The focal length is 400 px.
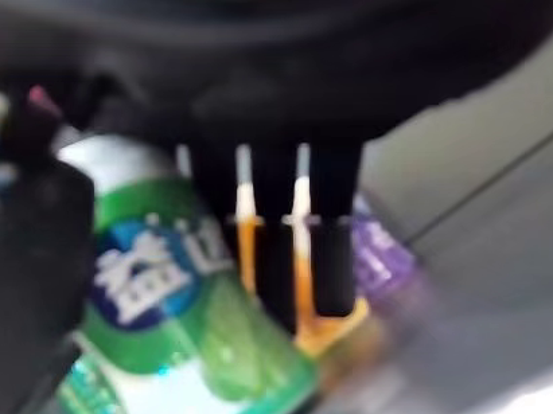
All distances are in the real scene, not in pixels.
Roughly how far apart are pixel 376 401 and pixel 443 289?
43 mm

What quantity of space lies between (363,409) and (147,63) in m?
0.06

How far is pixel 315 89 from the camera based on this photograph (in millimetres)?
62

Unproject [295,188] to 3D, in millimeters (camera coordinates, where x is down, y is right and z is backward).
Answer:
(-5, 5, -114)

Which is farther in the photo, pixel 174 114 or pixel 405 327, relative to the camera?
pixel 405 327

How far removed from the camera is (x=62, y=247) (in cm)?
5.9

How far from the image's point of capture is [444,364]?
0.201 feet

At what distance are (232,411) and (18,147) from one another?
0.177 ft

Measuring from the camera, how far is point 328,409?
0.07m

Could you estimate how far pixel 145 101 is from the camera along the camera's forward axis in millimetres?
61

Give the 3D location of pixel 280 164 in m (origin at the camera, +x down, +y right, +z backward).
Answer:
(-0.010, 0.001, -0.101)

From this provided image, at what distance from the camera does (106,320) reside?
0.07 m

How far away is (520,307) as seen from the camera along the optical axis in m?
0.06

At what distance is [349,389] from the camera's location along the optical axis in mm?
78

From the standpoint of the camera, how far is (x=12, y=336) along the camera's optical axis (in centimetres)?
5.9

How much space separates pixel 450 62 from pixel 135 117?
48 millimetres

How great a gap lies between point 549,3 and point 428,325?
0.195ft

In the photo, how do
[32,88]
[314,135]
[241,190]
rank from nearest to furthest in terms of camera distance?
[32,88] < [314,135] < [241,190]

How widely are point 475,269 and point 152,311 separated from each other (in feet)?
0.23

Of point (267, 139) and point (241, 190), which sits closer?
point (267, 139)

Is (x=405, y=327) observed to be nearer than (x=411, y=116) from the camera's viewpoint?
No

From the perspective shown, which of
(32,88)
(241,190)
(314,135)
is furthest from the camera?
(241,190)

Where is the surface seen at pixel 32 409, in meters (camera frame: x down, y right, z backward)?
(0.037, -0.044, -0.069)
